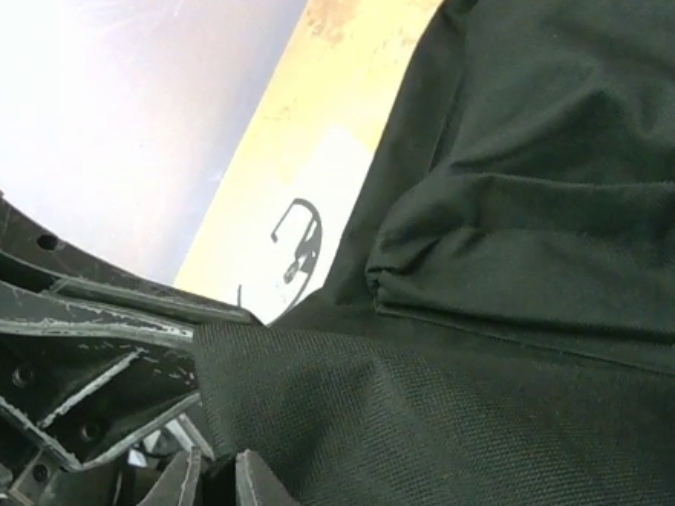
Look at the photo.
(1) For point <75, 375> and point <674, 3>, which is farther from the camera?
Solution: point <674, 3>
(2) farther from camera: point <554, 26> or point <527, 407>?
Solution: point <554, 26>
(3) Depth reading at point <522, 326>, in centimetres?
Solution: 25.3
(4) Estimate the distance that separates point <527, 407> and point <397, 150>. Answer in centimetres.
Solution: 17.9
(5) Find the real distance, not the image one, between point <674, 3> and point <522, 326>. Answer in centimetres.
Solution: 12.8
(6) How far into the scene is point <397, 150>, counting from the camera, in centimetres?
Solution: 32.3
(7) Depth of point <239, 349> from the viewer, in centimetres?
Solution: 16.7
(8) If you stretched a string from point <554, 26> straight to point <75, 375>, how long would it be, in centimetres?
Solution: 22.8
